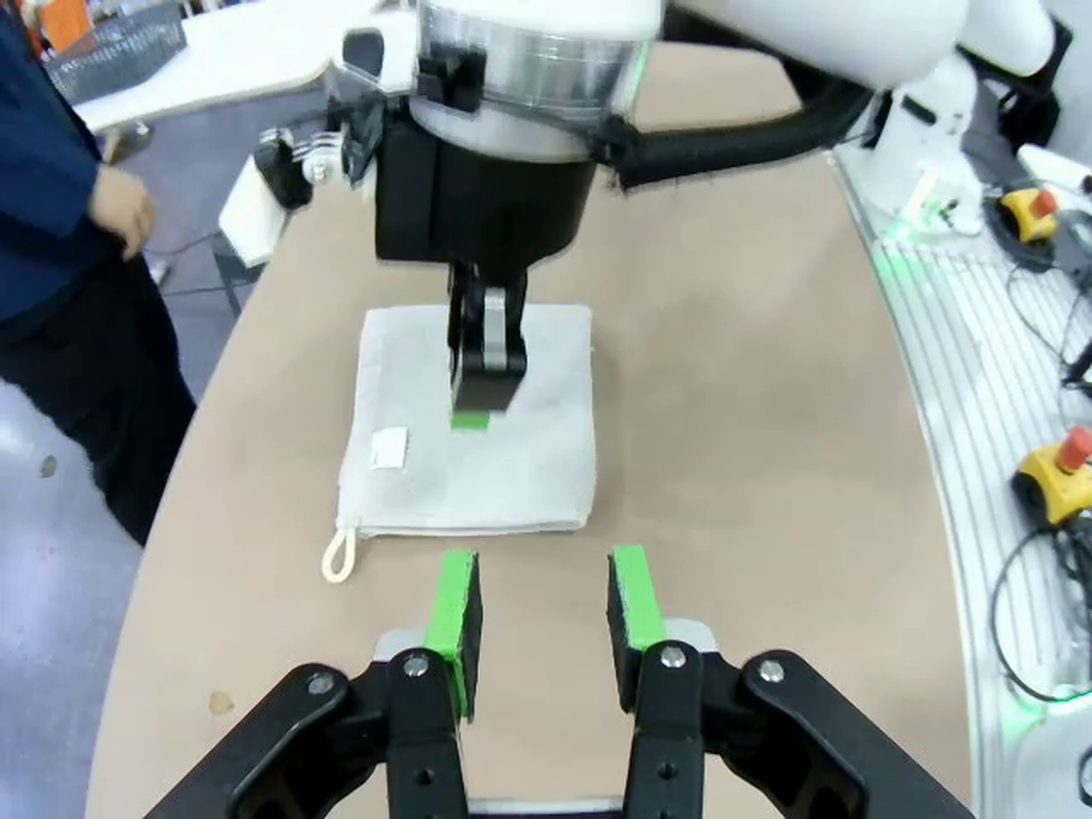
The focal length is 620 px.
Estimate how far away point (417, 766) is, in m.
0.076
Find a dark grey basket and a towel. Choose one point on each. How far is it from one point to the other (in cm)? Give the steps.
Dark grey basket: at (130, 46), depth ≈ 89.8 cm
Towel: at (418, 476), depth ≈ 42.8 cm
Difference in the image plane ≈ 111.3 cm
Depth difference = 89.8 − 42.8 = 47.0 cm
Total distance = √(difference in the image plane² + depth difference²) = √(111.3² + 47.0²) = 120.8 cm
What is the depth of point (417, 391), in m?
0.469
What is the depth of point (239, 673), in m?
0.352
